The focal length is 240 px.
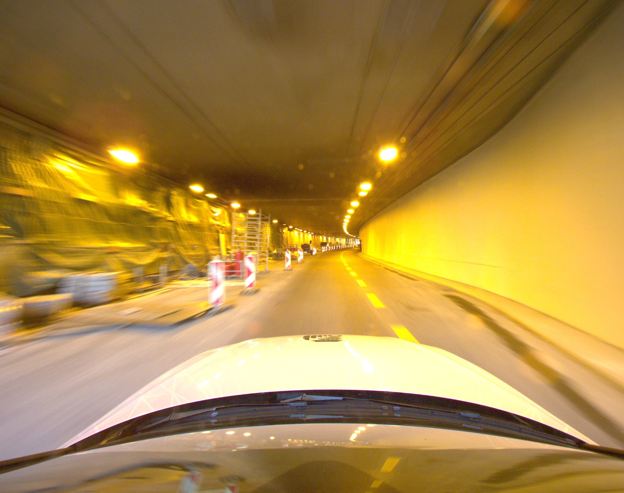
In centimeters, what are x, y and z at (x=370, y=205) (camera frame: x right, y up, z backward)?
(451, 308, -1808)

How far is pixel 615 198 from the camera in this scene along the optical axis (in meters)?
2.99

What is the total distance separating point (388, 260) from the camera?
1892 cm

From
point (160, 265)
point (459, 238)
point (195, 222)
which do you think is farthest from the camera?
point (195, 222)

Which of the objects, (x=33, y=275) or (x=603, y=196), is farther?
(x=33, y=275)

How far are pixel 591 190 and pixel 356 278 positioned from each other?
783 centimetres

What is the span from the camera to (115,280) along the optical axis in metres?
6.53

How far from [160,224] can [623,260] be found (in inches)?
502

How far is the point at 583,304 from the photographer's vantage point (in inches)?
142

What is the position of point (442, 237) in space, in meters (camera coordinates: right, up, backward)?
(5.41, 0.38, -9.77)

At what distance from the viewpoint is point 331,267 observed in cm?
1598

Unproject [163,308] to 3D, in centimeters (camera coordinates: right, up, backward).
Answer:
(-332, -137, -551)

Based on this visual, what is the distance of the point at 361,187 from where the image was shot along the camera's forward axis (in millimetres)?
11580

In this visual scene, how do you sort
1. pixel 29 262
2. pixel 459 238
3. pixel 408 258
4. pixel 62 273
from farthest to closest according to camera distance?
1. pixel 408 258
2. pixel 459 238
3. pixel 62 273
4. pixel 29 262

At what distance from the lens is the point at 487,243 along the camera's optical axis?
693 cm

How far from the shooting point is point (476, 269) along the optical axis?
24.7 ft

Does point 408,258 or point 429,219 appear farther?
point 408,258

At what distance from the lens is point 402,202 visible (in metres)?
14.7

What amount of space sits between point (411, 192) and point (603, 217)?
33.5 feet

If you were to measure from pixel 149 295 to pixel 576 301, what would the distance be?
33.5 ft

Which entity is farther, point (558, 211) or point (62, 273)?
point (62, 273)

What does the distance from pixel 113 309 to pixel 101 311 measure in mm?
208

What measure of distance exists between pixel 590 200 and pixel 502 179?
2.97m
